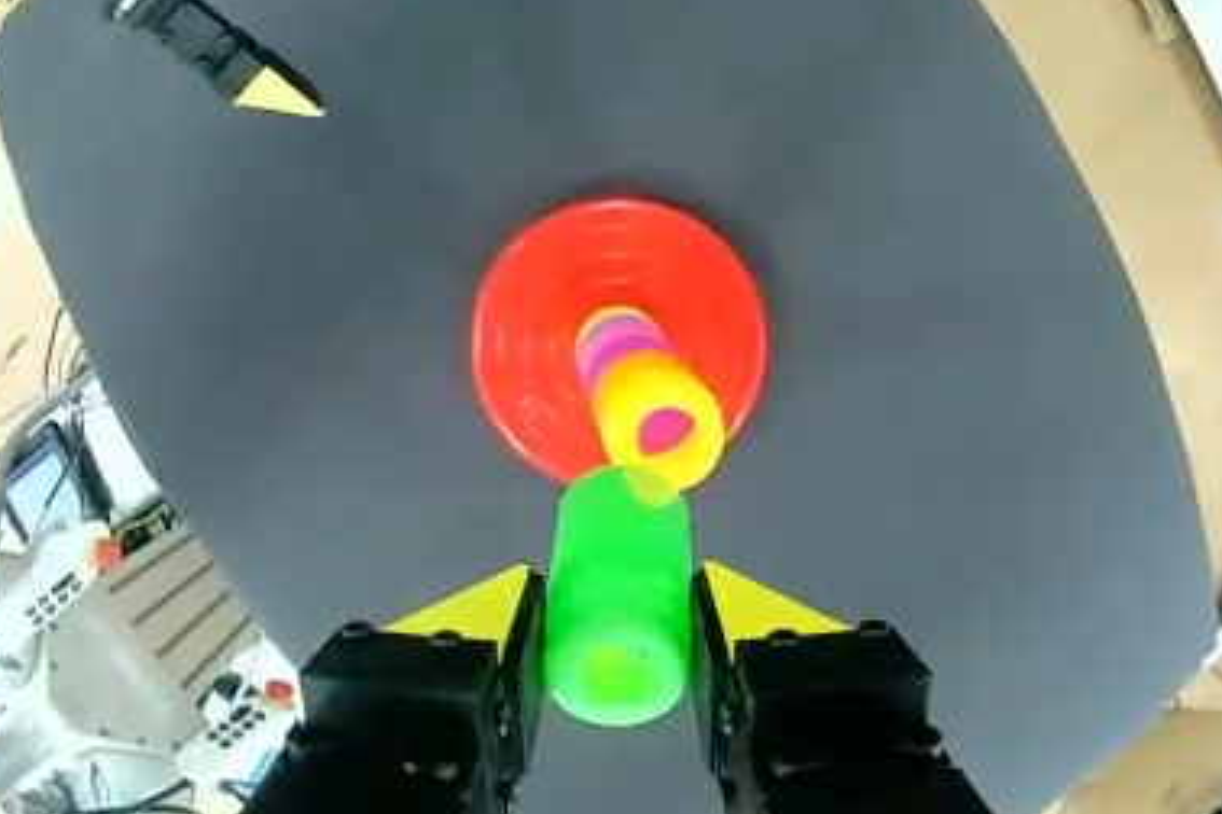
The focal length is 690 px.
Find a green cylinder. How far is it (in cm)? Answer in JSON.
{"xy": [619, 621], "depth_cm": 9.7}
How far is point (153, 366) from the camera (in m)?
0.386
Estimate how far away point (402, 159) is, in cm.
38.8
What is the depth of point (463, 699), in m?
0.072
